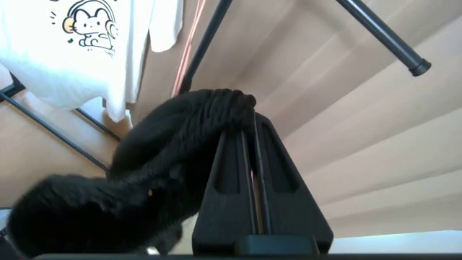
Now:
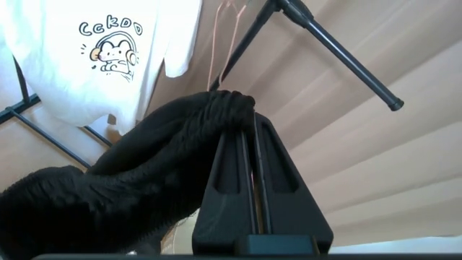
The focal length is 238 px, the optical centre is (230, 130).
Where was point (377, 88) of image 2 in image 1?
[397, 48]
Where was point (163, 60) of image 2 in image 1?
[148, 32]
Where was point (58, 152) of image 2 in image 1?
[53, 138]
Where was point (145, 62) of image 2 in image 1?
[126, 34]
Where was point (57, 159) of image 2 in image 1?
[50, 144]
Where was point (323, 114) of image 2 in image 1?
[330, 90]
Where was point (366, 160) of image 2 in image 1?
[379, 144]
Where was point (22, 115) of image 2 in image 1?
[12, 98]
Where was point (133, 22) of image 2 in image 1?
out of view
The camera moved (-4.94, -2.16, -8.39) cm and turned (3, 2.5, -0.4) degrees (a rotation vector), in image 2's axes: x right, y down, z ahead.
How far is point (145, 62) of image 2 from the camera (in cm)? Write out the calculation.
In image 1: (126, 34)
Lens distortion: small
With the camera's turn undone = (126, 34) rotated by (-3, -2.5, 0.4) degrees = (116, 46)
Disparity in x = 116 - 145 = -29 px
Pixels from centre = 116 - 230 = -114 px
Depth = (focal length * move right - pixels from centre * move ahead) / disparity = (238 * (-4.94) - (-114) * (-8.39)) / (-29) = (-1175.72 - 956.46) / (-29) = -2132.18 / (-29) = 73.5 cm
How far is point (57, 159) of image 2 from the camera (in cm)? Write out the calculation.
In image 1: (50, 144)
Lens distortion: small
With the camera's turn undone = (50, 144) rotated by (-3, -2.5, 0.4) degrees = (32, 156)
Disparity in x = 32 - 57 = -25 px
Pixels from centre = 32 - 230 = -198 px
Depth = (focal length * move right - pixels from centre * move ahead) / disparity = (238 * (-4.94) - (-198) * (-8.39)) / (-25) = (-1175.72 - 1661.22) / (-25) = -2836.94 / (-25) = 113.5 cm
